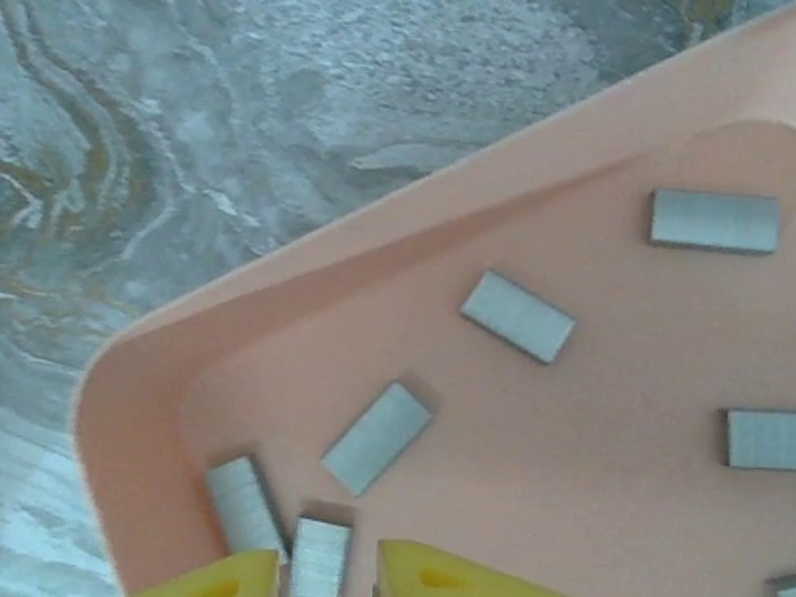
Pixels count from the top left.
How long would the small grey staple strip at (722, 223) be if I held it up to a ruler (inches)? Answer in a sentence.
End to end, the small grey staple strip at (722, 223) spans about 1.1 in.
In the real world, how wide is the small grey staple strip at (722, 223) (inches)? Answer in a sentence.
The true width of the small grey staple strip at (722, 223) is 0.5 in.
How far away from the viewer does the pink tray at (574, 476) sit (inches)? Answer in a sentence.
The distance between the lens and the pink tray at (574, 476) is 6.6 in.
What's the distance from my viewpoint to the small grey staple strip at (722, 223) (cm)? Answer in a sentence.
The camera is separated from the small grey staple strip at (722, 223) by 16.6 cm.
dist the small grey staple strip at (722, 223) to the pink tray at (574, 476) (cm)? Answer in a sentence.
As the crow flies, the small grey staple strip at (722, 223) to the pink tray at (574, 476) is 6.6 cm.
